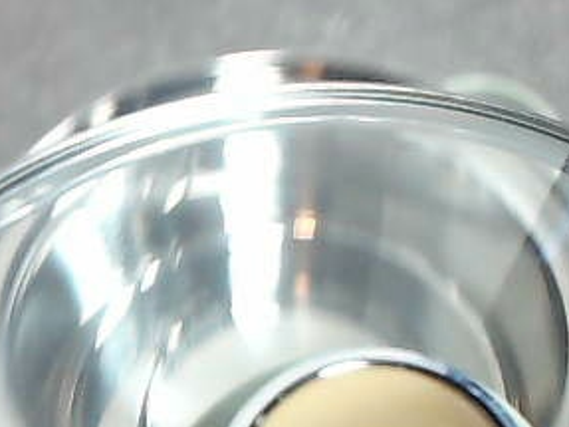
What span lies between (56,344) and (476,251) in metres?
0.101

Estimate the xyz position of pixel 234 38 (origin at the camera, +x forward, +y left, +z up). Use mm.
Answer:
(618, 32, 116)

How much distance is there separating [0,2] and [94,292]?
478mm

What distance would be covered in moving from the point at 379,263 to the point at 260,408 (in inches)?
4.48

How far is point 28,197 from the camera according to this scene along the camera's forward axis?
7.47 inches

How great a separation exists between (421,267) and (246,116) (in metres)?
0.057

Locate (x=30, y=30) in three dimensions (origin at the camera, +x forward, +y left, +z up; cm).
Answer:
(61.8, 16.3, 11.7)

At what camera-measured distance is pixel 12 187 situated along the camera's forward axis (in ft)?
0.615

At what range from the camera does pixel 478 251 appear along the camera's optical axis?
0.219 metres

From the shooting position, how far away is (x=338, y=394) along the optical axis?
11.1 centimetres

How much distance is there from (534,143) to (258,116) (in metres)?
0.064

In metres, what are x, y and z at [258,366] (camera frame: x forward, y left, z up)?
(0.219, 0.006, -0.037)

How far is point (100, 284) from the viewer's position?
0.206 metres

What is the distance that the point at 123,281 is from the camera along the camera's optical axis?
209 mm

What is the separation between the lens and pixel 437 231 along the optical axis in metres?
0.219

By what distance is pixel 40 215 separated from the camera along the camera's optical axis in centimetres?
19.3

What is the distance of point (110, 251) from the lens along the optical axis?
0.204 meters

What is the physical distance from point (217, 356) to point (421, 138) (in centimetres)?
7.2
